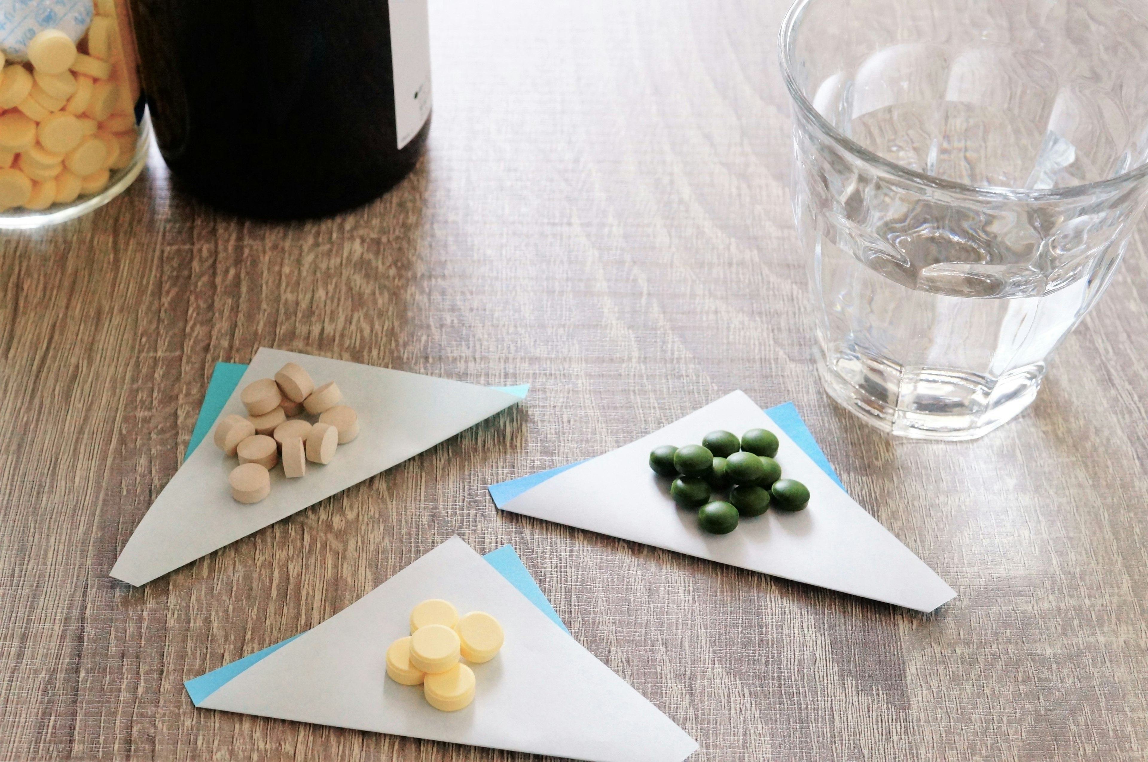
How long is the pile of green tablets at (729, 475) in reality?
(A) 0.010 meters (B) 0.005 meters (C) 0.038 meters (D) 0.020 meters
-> C
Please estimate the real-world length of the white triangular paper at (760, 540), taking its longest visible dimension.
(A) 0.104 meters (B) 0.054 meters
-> A
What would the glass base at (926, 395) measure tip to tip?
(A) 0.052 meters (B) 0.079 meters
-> A
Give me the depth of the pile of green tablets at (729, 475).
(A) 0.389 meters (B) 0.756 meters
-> A
